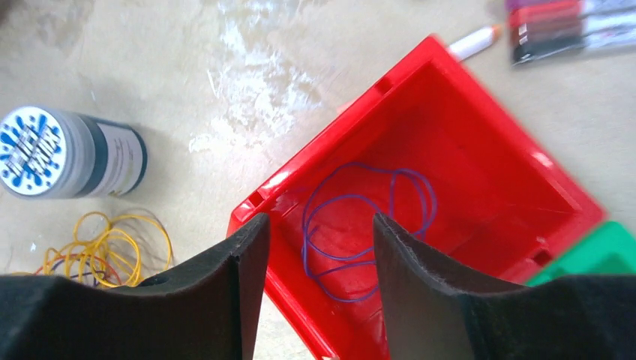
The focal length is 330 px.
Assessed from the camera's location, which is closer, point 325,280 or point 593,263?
point 593,263

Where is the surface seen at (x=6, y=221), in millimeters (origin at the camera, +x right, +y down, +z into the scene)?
(-299, 34, 303)

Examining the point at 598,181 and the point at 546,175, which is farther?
the point at 598,181

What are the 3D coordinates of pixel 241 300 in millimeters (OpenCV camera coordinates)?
(-25, 34, 96)

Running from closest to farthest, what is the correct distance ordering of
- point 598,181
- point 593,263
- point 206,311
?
point 206,311, point 593,263, point 598,181

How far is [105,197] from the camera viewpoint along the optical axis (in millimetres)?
283

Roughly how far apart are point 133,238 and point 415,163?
242mm

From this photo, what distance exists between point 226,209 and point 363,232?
0.363 feet

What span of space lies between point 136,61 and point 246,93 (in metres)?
0.107

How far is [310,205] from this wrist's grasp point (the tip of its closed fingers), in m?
0.100

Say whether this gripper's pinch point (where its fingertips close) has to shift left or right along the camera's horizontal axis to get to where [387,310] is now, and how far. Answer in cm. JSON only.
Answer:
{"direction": "right", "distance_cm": 2.5}

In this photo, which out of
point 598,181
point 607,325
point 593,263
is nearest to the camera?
point 607,325

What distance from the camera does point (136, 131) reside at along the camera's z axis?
0.278 meters

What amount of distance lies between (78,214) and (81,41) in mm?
155

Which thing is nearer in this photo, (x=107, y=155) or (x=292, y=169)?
(x=292, y=169)

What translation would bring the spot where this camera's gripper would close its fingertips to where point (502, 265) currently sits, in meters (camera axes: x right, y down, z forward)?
(0.090, 0.025, 0.011)

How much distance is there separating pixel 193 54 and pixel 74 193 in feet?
0.457

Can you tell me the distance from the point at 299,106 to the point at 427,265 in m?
0.190

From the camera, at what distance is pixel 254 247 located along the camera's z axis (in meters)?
0.114

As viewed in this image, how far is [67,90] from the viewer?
29.0cm

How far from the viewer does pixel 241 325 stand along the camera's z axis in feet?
0.317

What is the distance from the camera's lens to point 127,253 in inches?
11.00

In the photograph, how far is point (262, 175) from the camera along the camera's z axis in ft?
0.844

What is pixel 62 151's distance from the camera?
20.8 centimetres

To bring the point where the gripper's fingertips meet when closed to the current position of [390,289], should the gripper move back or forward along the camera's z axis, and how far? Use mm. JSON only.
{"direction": "back", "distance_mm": 37}

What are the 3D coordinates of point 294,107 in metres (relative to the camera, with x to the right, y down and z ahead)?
(-0.023, -0.060, 0.252)

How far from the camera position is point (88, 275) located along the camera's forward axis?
284mm
